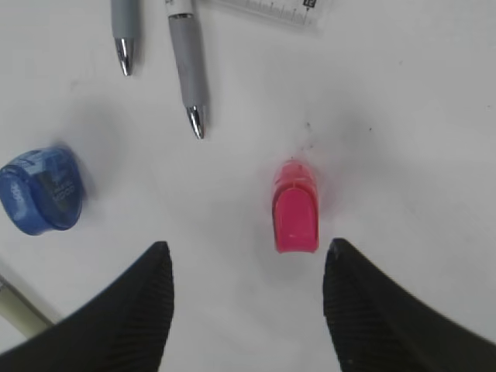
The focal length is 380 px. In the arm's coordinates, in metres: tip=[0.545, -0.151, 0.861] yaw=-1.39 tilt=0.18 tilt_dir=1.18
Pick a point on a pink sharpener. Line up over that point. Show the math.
Pink sharpener: pixel (295, 213)
Going straight down, the gripper lands at: (264, 175)
Gap right in the picture ≈ 0.016 m
Gap up in the picture ≈ -0.003 m
Picture right, in the arm's axes = (cos(yaw), sin(yaw)) = (cos(-1.39), sin(-1.39)) = (0.180, -0.984)
Picture up, in the arm's axes = (-sin(yaw), cos(yaw)) = (0.984, 0.180)
Move = gap right · picture right + gap up · picture up = 0.016 · (0.180, -0.984) + (-0.003) · (0.984, 0.180) = (0.000, -0.016) m
Goal = tip + move = (0.545, -0.151) + (0.000, -0.016) = (0.545, -0.167) m
Length of the move = √(0.000² + (-0.016)²) = 0.016 m
Lined up before the move (within 0.02 m)? 0.016 < 0.02, so yes
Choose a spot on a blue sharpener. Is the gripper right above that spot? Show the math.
Blue sharpener: pixel (43, 191)
Going straight down, the gripper lands at: (264, 175)
Gap right in the picture ≈ -0.097 m
Gap up in the picture ≈ -0.002 m
Picture right, in the arm's axes = (cos(yaw), sin(yaw)) = (cos(-1.39), sin(-1.39)) = (0.180, -0.984)
Picture up, in the arm's axes = (-sin(yaw), cos(yaw)) = (0.984, 0.180)
Move = gap right · picture right + gap up · picture up = -0.097 · (0.180, -0.984) + (-0.002) · (0.984, 0.180) = (-0.019, 0.095) m
Goal = tip + move = (0.545, -0.151) + (-0.019, 0.095) = (0.526, -0.056) m
Length of the move = √((-0.019)² + 0.095²) = 0.097 m
Lined up (within 0.02 m)? 0.097 ≥ 0.02, so no
